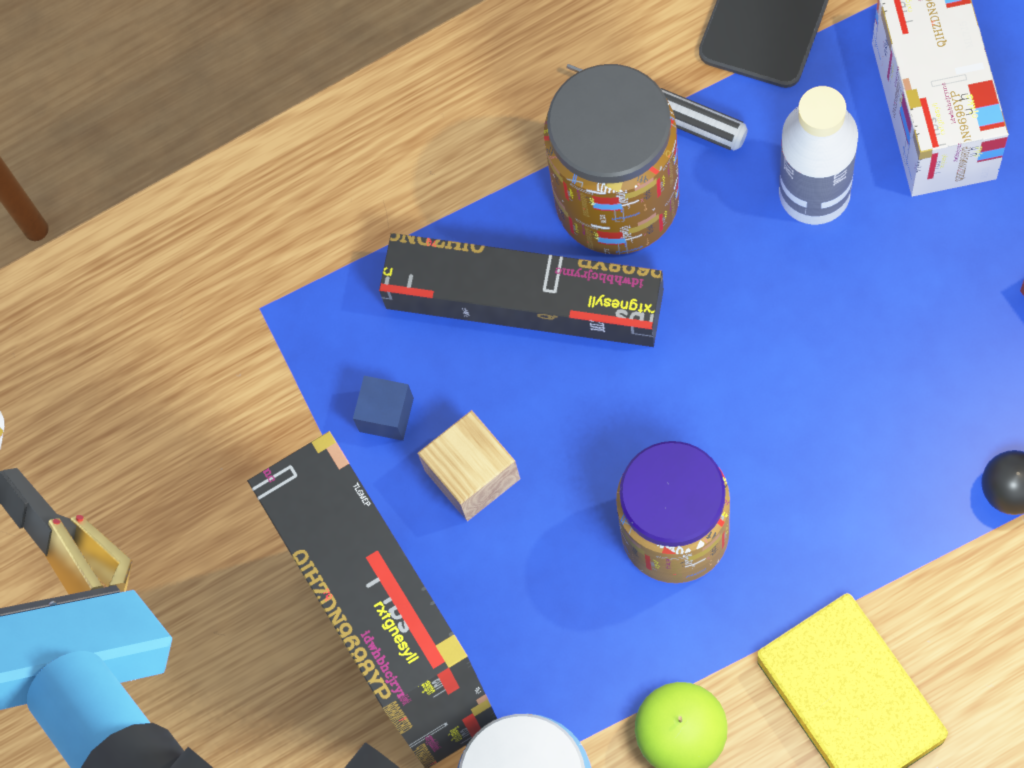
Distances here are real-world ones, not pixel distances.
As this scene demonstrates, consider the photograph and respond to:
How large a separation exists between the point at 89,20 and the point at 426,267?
1249 millimetres

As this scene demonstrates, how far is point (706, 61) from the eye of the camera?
1.755m

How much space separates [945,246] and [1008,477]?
185 millimetres

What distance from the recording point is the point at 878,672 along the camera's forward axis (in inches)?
62.46

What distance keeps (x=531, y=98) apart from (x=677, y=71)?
0.106 metres

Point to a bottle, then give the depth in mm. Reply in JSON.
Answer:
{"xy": [817, 157], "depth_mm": 1616}

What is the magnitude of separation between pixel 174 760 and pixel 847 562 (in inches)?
22.21

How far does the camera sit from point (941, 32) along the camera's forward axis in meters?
1.668

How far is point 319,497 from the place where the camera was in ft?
4.770

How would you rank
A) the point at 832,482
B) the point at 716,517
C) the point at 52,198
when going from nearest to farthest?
the point at 716,517, the point at 832,482, the point at 52,198

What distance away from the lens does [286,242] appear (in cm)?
174.5

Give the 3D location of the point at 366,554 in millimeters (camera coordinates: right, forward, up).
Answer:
(-85, 1441, -100)

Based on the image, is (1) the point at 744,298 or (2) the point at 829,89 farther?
(1) the point at 744,298

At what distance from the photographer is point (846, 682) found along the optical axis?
158.6 cm

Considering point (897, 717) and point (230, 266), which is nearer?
point (897, 717)

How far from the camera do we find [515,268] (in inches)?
66.24

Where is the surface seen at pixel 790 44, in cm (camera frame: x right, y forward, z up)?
(19.8, 175.1, 24.1)

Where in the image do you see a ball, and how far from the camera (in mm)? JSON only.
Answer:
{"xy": [1005, 482], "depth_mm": 1607}

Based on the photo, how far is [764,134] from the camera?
5.711 feet
